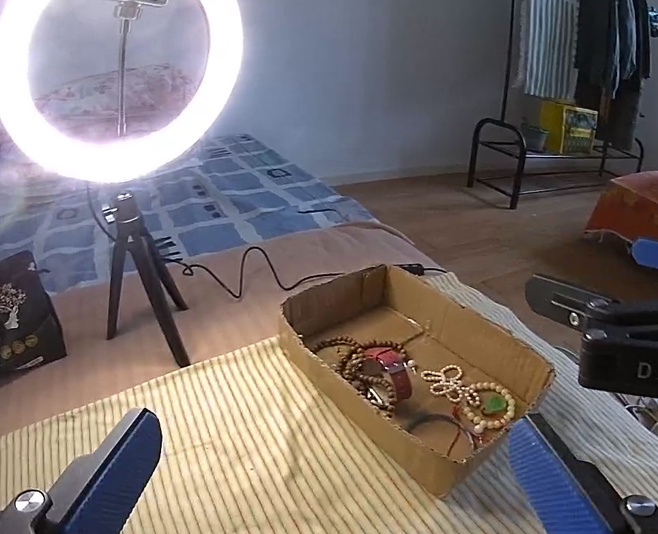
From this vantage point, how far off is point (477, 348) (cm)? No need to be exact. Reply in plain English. 44 cm from the camera.
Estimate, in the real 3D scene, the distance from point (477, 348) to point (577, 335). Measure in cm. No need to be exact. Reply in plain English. It comes to 79 cm.
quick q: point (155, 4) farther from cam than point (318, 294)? no
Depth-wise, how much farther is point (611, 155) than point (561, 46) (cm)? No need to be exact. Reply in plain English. 52 cm, approximately.
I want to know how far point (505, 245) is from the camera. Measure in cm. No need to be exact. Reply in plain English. Its depth is about 149 cm.
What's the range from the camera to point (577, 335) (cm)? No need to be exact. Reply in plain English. I'd estimate 102 cm.
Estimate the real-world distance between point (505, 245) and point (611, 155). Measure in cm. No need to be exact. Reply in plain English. 152 cm or so.
